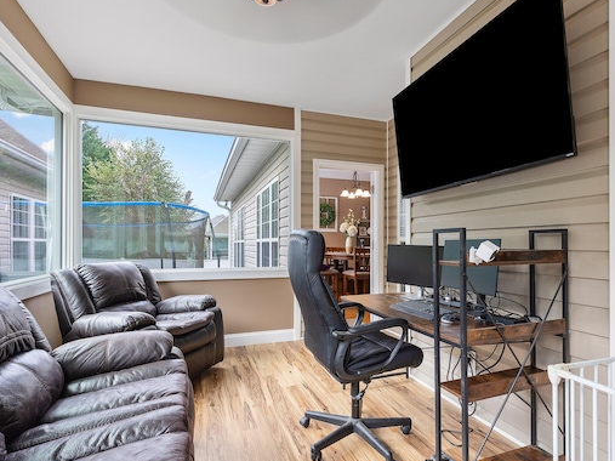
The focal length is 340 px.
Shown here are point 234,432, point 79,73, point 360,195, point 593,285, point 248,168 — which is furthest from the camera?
point 360,195

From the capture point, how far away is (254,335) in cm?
392

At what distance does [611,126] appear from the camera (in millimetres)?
1462

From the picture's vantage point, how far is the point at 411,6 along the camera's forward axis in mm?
2284

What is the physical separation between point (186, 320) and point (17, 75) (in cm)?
207

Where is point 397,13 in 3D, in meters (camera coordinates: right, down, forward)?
(0.62, -1.49, 2.35)

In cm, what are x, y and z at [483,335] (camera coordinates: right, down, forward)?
(82, 49, 155)

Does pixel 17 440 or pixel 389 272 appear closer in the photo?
pixel 17 440

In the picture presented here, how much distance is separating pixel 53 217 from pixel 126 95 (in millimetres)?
1362

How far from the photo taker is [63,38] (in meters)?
2.78

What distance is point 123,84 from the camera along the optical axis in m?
3.56

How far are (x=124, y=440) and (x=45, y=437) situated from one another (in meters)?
0.31

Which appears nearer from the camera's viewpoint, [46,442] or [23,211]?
[46,442]

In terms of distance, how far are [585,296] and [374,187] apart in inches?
119

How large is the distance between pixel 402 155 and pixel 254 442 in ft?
7.36

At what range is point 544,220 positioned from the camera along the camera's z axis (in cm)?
179

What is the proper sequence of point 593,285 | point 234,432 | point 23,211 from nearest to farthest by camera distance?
point 593,285
point 234,432
point 23,211

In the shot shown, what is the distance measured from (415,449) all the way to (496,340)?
851 mm

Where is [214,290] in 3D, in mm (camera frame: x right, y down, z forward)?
(-1006, 656, 3825)

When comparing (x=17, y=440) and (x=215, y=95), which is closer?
(x=17, y=440)

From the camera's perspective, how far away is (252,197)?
4732mm

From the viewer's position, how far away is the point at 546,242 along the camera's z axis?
1.80 meters

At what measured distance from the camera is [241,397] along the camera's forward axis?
2627 mm
